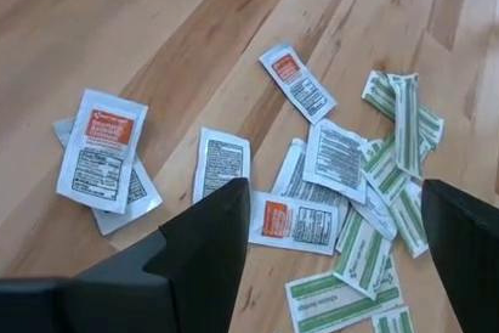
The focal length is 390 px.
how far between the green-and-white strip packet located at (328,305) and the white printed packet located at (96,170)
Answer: 157 mm
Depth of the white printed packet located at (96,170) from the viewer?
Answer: 201 mm
